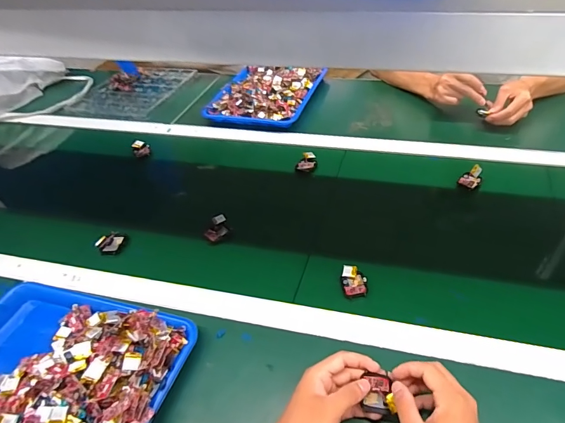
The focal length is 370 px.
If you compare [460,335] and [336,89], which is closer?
[460,335]

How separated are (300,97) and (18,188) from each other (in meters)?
1.154

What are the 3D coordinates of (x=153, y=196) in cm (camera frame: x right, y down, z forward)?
(-57.5, -6.6, 181.0)

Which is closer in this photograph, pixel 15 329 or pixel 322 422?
pixel 322 422

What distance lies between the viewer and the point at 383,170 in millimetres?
739

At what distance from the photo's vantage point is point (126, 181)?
170.3cm

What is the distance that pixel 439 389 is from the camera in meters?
0.342

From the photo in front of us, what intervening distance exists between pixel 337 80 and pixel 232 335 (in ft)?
2.484

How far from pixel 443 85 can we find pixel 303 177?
1.182ft

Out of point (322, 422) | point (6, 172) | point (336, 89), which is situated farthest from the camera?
point (6, 172)

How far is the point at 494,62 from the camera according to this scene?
233mm

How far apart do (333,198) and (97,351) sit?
1.728 ft

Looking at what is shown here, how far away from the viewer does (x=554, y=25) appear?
0.676 ft

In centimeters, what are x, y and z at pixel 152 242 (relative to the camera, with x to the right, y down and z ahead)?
(-22.0, 5.6, 68.4)

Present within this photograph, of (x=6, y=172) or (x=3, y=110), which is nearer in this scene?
(x=3, y=110)

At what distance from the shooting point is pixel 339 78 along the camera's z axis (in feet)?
3.356

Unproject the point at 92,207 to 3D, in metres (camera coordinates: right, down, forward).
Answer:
(-0.803, -0.015, 1.740)

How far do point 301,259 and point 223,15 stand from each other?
39.3 centimetres

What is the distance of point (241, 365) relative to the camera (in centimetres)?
50.0

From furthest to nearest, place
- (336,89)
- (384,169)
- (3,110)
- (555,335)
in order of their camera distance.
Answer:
(3,110)
(336,89)
(384,169)
(555,335)

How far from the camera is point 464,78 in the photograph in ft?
2.427

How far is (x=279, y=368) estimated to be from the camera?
19.24 inches

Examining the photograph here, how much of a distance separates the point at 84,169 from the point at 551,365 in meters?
1.657
